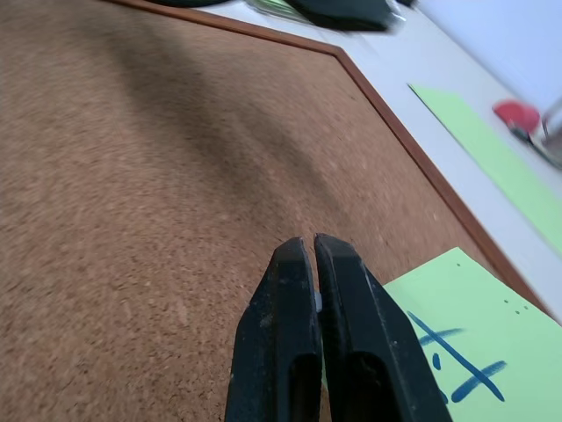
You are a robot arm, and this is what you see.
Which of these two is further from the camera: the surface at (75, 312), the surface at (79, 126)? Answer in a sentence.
Ranking the surface at (75, 312) and the surface at (79, 126) by depth, the farther comes out as the surface at (79, 126).
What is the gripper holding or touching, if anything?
A pushpin, it seems, at the green paper
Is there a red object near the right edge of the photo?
Yes, a blurry red one.
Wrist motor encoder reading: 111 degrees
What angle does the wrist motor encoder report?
The wrist motor encoder reports 111 degrees.
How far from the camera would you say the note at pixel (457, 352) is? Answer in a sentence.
The camera is separated from the note at pixel (457, 352) by 6.0 in.
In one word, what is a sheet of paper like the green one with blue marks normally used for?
Writing
